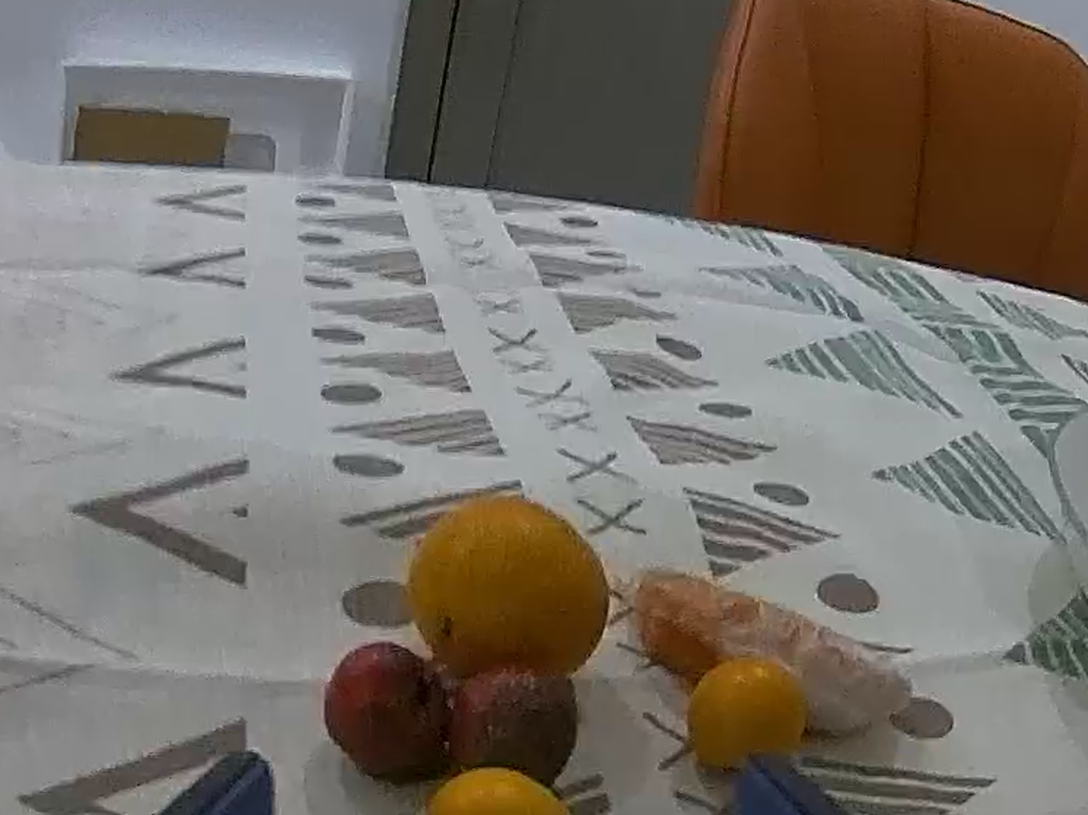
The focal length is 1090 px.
* **the brown fruit located at (385,696) span across:** 0.023 metres
* **estimated depth of the small orange fruit located at (750,709):** 0.213 metres
